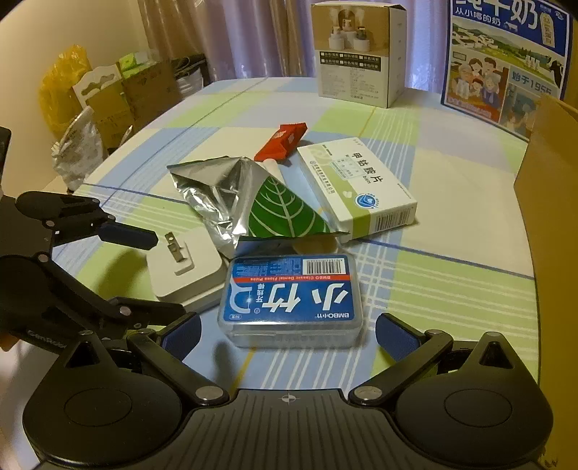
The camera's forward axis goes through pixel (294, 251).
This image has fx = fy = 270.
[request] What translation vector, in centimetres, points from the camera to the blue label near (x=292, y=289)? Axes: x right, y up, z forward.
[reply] (0.2, -2.3, 15.8)
